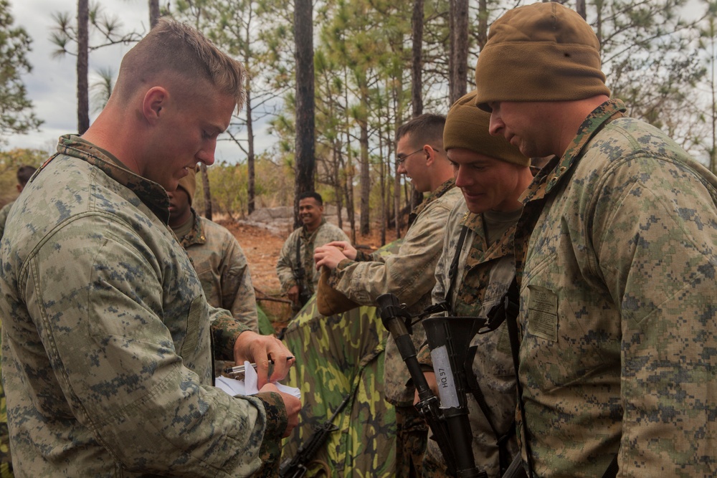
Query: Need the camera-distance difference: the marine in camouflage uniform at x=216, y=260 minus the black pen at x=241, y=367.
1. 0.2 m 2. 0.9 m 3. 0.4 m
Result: 2
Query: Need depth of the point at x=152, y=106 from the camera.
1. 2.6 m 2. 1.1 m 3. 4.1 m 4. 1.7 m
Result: 2
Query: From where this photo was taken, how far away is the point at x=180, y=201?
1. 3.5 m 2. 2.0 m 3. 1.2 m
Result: 2
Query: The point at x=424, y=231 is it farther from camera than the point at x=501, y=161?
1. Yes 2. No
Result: 1
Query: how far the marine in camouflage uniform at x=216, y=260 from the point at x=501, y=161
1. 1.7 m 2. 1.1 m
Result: 2
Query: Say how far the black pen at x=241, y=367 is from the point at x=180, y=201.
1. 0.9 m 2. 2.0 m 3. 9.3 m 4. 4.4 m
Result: 1
